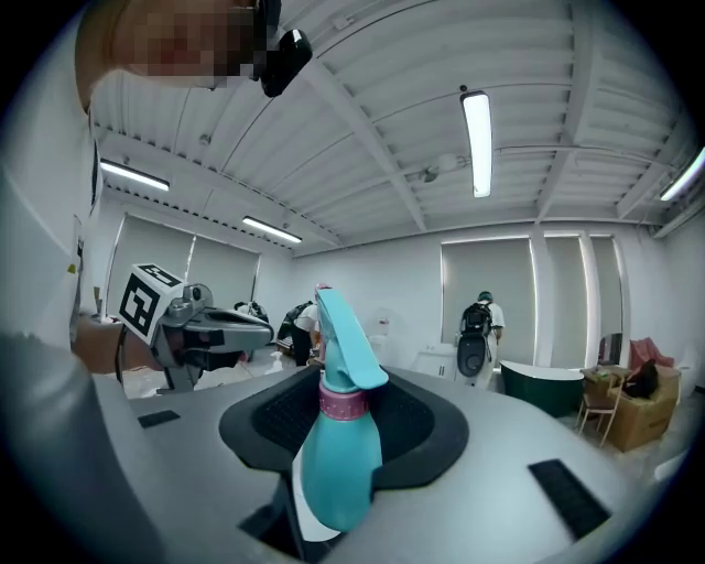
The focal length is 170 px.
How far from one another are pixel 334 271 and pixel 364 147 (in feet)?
8.905

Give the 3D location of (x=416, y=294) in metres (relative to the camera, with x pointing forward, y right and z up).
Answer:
(2.767, 1.119, -0.230)

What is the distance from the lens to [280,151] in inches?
57.31

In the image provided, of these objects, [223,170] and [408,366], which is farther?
[408,366]

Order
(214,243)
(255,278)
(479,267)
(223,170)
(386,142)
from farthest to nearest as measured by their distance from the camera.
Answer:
(255,278) → (214,243) → (479,267) → (223,170) → (386,142)

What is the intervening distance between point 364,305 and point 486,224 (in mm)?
2564

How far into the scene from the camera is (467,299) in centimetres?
234.4

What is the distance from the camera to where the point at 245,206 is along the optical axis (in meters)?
2.494

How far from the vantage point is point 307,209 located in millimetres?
2578

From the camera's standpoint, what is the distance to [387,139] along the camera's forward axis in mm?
1293

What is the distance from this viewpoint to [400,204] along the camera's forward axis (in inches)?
91.16

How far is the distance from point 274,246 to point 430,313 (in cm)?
410.5

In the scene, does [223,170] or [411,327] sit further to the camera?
[411,327]

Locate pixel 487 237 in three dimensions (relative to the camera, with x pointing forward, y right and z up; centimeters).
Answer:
(227.2, 224.0, 73.1)

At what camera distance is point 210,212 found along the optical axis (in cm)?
257.5

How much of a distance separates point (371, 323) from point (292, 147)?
115.09 inches

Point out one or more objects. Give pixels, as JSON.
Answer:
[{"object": "bottle", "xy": [335, 469]}]

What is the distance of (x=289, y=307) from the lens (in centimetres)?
450.7
